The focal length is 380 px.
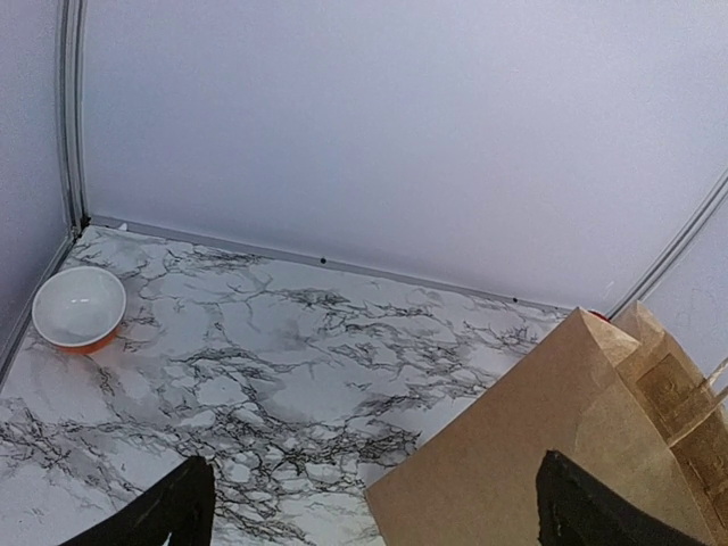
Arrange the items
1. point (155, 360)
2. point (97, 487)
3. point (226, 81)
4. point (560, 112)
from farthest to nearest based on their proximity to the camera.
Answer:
point (560, 112), point (226, 81), point (155, 360), point (97, 487)

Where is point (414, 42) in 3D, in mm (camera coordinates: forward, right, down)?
(423, 56, -303)

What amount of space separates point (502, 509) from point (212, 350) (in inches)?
14.30

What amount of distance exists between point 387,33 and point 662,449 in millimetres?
493

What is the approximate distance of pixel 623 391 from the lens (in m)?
0.156

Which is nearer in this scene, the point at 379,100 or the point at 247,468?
the point at 247,468

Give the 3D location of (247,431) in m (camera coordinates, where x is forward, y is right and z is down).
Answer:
(0.381, -0.134, 0.164)

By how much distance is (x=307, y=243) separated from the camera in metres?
0.630

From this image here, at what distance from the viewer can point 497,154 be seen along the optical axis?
546 millimetres

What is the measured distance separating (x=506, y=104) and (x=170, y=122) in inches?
18.79

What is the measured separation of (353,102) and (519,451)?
44.8 centimetres

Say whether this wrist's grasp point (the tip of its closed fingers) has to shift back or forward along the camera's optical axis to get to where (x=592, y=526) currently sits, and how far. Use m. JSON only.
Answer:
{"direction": "back", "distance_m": 0.031}

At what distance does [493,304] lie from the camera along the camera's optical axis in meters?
0.710

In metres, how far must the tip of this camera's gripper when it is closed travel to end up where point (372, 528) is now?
0.329

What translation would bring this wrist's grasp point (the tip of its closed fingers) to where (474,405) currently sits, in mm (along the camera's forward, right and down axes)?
(160, 72, 34)

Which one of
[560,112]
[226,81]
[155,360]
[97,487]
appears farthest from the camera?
[560,112]

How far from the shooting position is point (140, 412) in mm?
346

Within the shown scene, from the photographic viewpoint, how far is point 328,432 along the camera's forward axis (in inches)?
16.38

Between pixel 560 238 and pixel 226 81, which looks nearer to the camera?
pixel 226 81

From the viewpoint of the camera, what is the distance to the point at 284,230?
606 mm

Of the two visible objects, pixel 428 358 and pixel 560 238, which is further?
pixel 560 238

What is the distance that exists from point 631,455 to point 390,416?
340 mm

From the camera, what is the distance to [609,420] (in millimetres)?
162

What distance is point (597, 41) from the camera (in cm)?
41.8

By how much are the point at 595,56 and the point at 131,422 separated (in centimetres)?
76.5

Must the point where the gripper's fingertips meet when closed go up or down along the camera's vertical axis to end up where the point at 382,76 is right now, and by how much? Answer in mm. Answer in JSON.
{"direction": "up", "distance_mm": 318}

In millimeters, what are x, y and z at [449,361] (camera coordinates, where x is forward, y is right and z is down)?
(565, 120, 122)
